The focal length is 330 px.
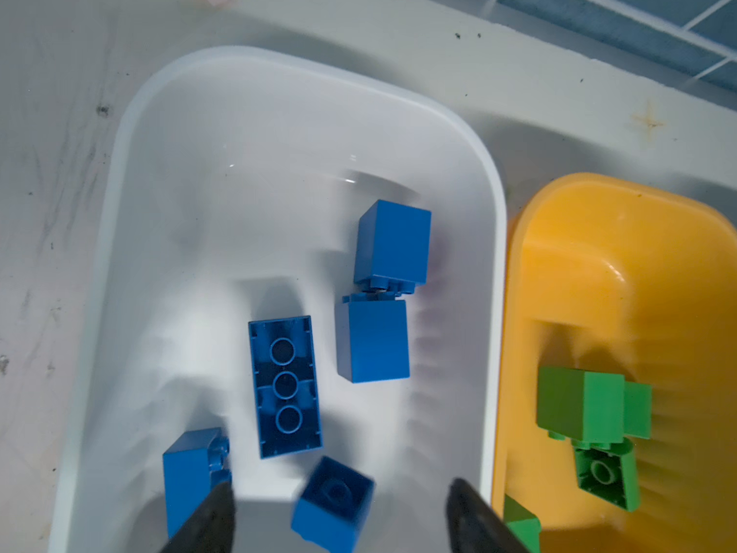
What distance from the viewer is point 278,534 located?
6.63 inches

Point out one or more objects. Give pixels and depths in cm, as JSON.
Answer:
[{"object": "white tub", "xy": [188, 162], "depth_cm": 15.6}, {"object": "blue bricks", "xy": [287, 385], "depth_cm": 16.1}, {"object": "small blue brick", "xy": [332, 507], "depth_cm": 15.4}]

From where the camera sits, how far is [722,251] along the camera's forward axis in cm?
20.0

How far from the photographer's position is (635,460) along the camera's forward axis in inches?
9.11

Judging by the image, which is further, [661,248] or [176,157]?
[661,248]

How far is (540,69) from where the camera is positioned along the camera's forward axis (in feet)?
0.856

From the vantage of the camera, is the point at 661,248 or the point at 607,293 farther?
the point at 607,293

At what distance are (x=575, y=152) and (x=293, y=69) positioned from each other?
0.222m

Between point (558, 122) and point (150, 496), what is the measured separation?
34.3 cm

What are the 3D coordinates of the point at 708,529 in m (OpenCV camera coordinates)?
(0.192, 0.134, 0.193)

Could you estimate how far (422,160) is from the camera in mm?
178

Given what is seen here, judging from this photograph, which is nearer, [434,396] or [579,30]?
[434,396]

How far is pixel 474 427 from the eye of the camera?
5.81 inches

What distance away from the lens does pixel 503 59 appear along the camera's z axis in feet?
0.824

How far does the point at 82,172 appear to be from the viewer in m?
0.164

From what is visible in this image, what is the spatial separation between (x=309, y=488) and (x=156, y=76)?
0.183 metres

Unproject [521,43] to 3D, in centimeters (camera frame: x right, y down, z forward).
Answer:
(10.8, -15.6, 25.8)
